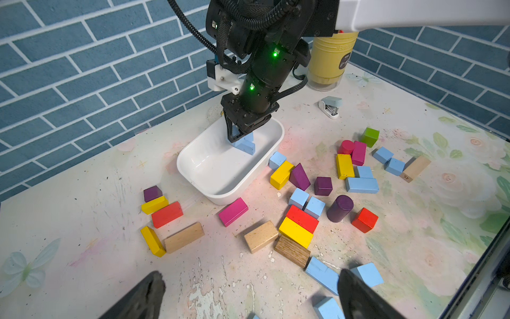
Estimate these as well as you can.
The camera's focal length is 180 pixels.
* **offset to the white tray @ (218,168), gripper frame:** 8 cm left, 11 cm down and 34 cm forward
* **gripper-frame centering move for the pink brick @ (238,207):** 2 cm left and 15 cm down
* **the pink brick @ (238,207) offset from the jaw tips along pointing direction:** 24 cm
